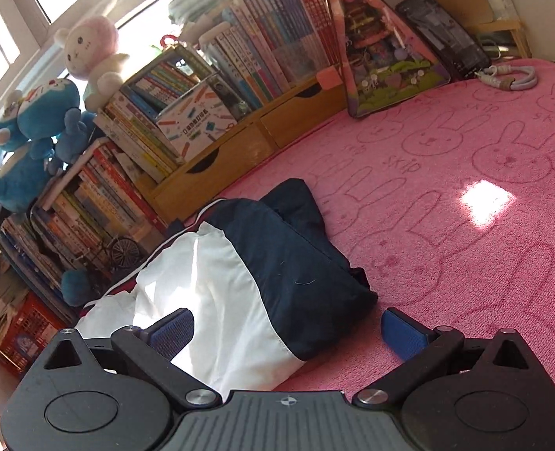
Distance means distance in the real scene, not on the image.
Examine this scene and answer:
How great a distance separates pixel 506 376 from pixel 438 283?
101mm

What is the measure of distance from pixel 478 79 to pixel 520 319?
371 millimetres

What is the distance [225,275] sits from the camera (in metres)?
0.23

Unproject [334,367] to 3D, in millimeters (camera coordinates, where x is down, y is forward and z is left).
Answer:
(77, 144, -30)

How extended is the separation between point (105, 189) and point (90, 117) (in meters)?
0.16

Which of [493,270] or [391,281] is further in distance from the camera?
[391,281]

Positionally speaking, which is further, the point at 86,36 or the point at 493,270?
the point at 86,36

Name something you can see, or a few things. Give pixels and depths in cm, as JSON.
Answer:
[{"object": "pink cover", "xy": [486, 202], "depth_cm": 16.2}]

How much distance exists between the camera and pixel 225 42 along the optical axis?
449mm

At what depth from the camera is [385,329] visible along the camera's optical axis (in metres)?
0.12

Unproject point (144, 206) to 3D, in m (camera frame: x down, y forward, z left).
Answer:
(-0.037, 0.510, 0.250)

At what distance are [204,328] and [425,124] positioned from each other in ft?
1.03

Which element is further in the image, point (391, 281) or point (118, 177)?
point (118, 177)

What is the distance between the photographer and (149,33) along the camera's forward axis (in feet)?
1.64

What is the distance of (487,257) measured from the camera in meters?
0.13

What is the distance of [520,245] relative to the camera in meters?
0.12

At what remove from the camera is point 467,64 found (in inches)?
12.53

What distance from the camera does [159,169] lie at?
0.55 meters
